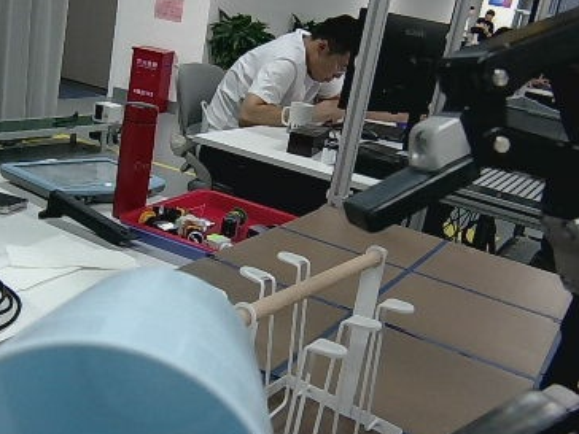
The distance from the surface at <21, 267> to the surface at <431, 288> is 62.8 cm.
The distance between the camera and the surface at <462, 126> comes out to 22.0 cm.
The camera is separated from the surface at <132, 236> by 128.5 cm.
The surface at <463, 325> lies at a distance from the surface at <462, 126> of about 84.4 cm.
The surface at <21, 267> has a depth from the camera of 110.1 cm.
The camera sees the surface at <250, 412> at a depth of 14.4 cm.
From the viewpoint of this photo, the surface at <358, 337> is 63.5 cm away.
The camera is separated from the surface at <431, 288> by 113.9 cm.
